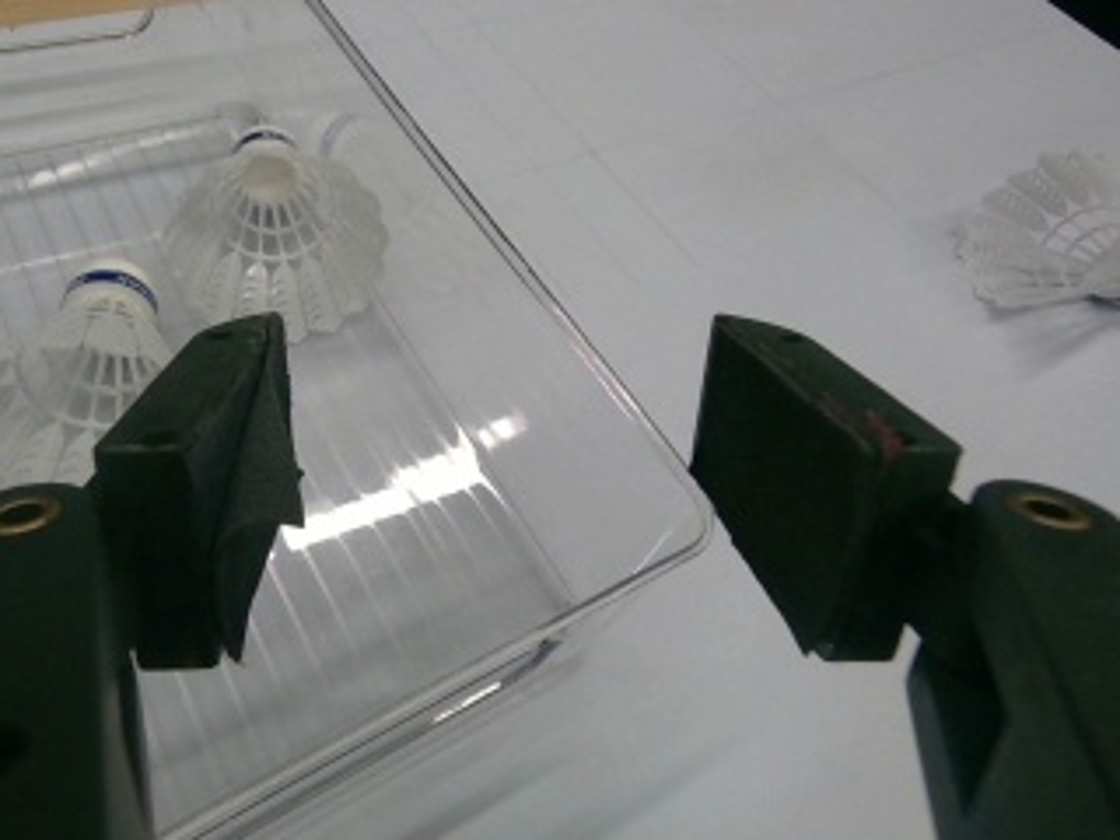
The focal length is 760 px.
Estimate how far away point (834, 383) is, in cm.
9.0
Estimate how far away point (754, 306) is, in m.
0.29
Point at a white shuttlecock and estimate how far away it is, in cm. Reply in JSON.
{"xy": [1055, 246], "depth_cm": 32.5}
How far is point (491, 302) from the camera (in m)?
0.27
